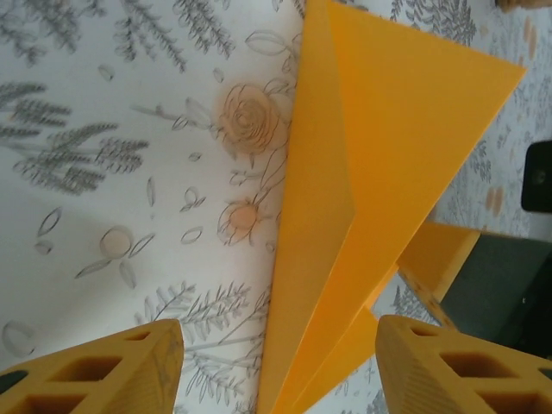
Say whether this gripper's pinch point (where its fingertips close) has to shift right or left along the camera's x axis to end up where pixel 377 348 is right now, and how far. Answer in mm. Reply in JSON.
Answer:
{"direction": "right", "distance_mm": 27}

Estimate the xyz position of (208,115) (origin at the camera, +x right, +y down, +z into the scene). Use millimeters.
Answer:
(-22, -32, 118)

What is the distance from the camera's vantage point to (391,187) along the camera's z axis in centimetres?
12.1

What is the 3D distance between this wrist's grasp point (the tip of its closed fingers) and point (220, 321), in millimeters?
49

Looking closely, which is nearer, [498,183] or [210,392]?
[210,392]

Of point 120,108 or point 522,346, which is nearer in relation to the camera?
point 120,108

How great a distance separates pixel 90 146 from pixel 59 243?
28 mm

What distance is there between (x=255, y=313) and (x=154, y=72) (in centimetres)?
10.3

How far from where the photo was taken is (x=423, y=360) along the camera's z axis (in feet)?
0.22

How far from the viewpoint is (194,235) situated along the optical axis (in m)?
0.12

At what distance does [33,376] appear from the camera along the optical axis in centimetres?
6.3

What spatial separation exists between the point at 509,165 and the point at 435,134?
39.6cm

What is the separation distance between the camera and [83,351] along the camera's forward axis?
7.2cm

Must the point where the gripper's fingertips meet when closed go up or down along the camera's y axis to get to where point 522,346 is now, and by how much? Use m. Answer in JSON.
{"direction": "down", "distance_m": 0.026}

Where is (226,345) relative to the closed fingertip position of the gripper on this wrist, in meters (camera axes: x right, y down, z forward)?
(-0.021, 0.022, 0.046)

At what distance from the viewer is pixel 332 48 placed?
0.13 metres

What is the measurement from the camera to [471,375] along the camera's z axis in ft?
0.23

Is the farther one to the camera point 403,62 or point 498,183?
point 498,183

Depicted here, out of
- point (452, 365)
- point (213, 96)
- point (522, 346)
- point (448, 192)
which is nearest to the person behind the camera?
point (452, 365)

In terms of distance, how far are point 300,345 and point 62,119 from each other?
0.367 feet

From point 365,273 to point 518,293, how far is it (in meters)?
0.08

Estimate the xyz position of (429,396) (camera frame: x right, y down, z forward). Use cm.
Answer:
(3.0, 3.6, 6.4)

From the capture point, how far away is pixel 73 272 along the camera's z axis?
3.76 inches

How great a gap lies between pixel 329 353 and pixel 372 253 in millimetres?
43

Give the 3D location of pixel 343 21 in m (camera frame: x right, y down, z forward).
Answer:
(0.027, -0.071, 0.129)

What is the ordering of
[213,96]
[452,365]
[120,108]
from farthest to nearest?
1. [213,96]
2. [120,108]
3. [452,365]

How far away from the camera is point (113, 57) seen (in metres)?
0.09
